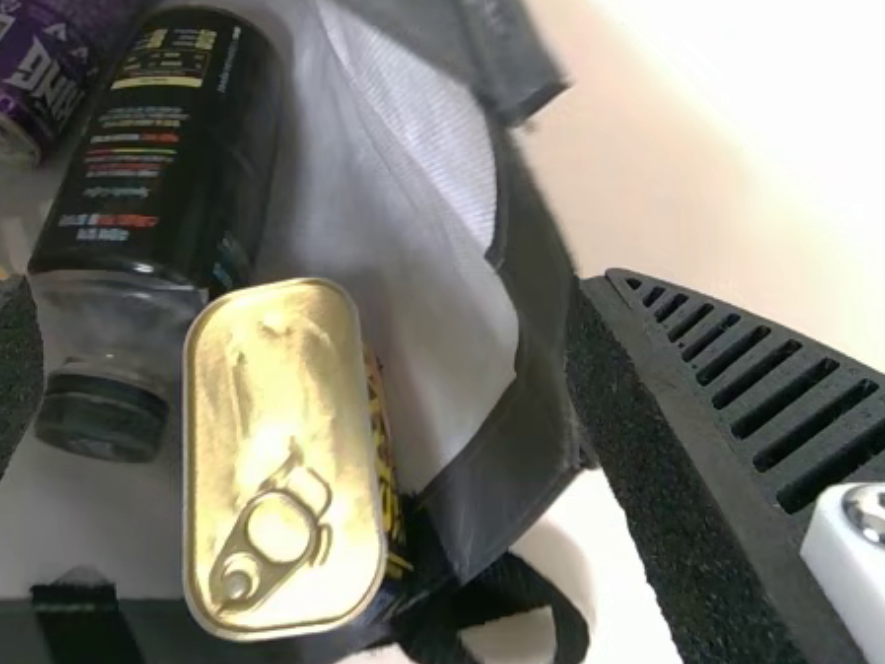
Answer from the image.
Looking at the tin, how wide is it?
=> 5.7 cm.
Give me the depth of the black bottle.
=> 25.5 cm.
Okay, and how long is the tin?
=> 10.0 cm.
